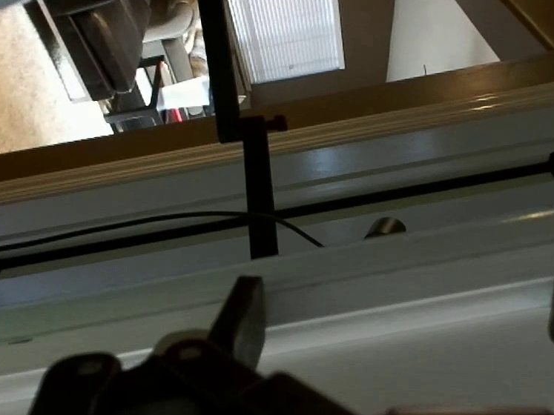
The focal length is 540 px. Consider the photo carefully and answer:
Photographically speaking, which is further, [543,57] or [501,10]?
[501,10]

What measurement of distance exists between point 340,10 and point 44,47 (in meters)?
1.928

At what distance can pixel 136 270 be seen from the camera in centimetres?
141.7

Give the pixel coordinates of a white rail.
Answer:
(406, 278)

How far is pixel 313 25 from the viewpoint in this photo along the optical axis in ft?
12.842

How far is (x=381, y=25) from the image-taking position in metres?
3.894

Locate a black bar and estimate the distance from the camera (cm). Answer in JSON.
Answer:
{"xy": [258, 196], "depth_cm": 52.2}

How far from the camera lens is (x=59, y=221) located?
1331 mm

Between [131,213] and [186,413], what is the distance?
1269mm

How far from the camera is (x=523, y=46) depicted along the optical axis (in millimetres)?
1659

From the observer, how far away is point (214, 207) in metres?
1.353

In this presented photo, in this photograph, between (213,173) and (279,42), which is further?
(279,42)

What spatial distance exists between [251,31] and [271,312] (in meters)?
3.966

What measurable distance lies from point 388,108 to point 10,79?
2.090m

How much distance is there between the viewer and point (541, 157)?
1360 millimetres

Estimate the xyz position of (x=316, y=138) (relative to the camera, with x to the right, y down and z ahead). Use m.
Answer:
(0.094, -0.163, 1.284)

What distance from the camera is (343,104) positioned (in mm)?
1377

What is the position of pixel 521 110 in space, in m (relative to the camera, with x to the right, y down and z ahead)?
(0.581, -0.230, 1.268)

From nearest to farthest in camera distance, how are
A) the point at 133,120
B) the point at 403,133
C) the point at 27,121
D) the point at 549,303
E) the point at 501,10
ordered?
1. the point at 549,303
2. the point at 403,133
3. the point at 501,10
4. the point at 27,121
5. the point at 133,120
